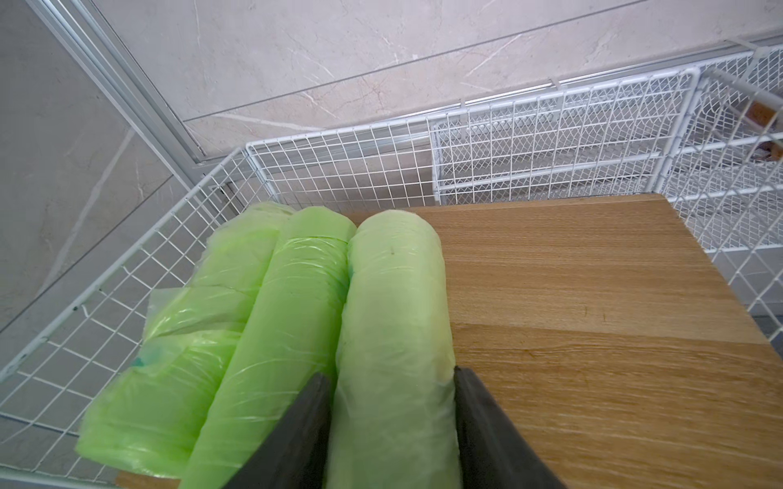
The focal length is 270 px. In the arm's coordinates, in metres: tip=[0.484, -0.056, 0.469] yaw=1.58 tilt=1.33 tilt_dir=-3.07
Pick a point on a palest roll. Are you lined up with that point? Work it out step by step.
Palest roll: at (394, 305)
Going straight down, the gripper lands at: (391, 388)
Gap right in the image ≈ 0.005 m
Gap up in the image ≈ 0.022 m
Image right, in the arm's axes = (cos(yaw), sin(yaw)) = (cos(1.58), sin(1.58)) = (-0.009, 1.000)
Image up, in the arm's axes = (-sin(yaw), cos(yaw)) = (-1.000, -0.009)
Move = gap right × image right + gap up × image up = 0.005 × (-0.009, 1.000) + 0.022 × (-1.000, -0.009) = (-0.022, 0.005) m
Goal = tip + move = (0.484, -0.056) + (-0.022, 0.005) = (0.462, -0.051) m
Length of the move = √((-0.022)² + 0.005²) = 0.023 m
Lined up (within 0.02 m)? 0.023 ≥ 0.02, so no
